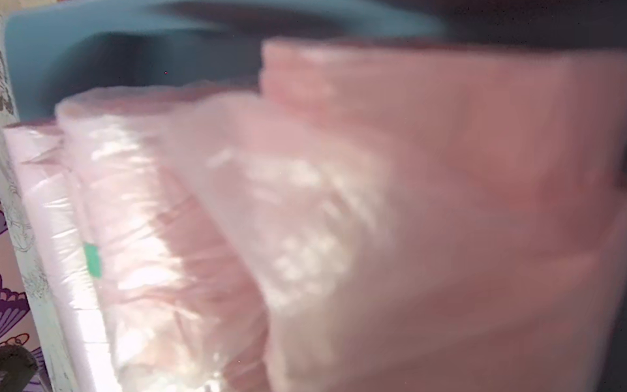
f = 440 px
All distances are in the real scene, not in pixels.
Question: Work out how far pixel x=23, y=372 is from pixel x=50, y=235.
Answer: distance from pixel x=23, y=372 to pixel x=50, y=235 is roughly 12.7cm

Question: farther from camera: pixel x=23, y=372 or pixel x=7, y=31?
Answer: Between pixel x=23, y=372 and pixel x=7, y=31, the greater distance from the camera belongs to pixel x=23, y=372.

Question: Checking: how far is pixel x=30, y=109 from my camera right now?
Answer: Pixel x=30, y=109 sits 18.7cm from the camera.

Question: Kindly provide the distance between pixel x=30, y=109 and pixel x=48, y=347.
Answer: Measured point to point, pixel x=30, y=109 and pixel x=48, y=347 are 46.5cm apart.

